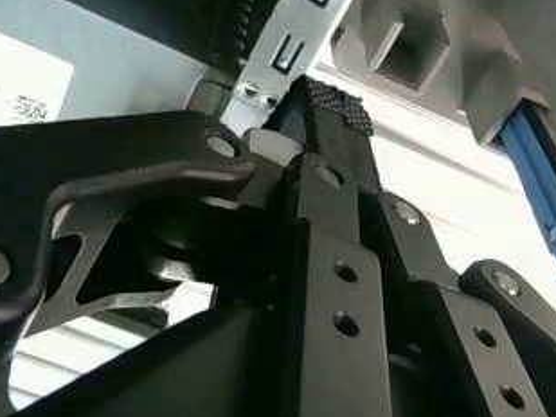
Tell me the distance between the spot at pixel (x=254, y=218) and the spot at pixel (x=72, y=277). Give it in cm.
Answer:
3.0 cm.
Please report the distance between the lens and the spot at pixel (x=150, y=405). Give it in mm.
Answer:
71 mm.
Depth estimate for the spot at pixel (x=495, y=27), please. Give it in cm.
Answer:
35.7 cm.
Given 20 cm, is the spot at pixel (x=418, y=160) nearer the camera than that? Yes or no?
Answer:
No.
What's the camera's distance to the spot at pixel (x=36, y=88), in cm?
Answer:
21.7 cm.
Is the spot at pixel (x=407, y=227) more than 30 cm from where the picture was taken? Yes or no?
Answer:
No.
